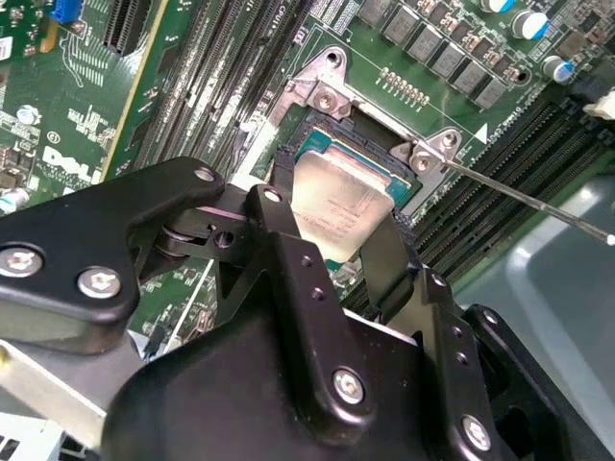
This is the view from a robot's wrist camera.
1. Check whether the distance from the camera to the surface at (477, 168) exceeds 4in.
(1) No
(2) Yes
2
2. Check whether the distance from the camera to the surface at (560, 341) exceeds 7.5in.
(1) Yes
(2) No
2
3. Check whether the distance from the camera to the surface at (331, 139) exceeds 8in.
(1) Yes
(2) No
2
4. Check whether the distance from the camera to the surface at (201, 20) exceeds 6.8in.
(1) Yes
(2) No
2
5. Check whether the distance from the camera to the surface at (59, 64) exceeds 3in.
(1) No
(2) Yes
2
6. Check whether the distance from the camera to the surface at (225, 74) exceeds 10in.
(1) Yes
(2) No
2
